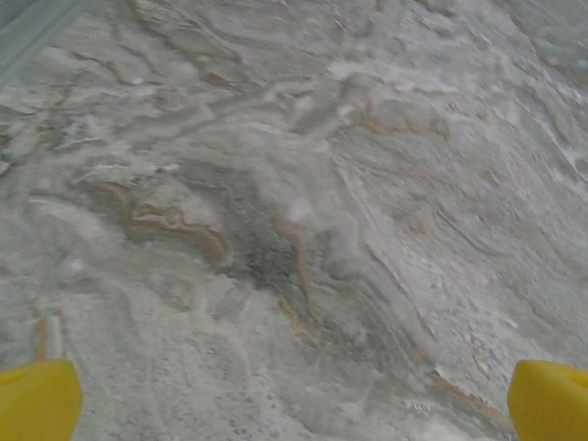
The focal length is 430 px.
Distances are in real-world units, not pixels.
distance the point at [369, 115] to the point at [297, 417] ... 17.5 cm
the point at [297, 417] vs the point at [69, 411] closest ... The point at [69, 411]
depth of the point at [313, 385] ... 19.5 cm
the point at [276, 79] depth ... 26.7 cm
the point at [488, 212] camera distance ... 24.8 cm
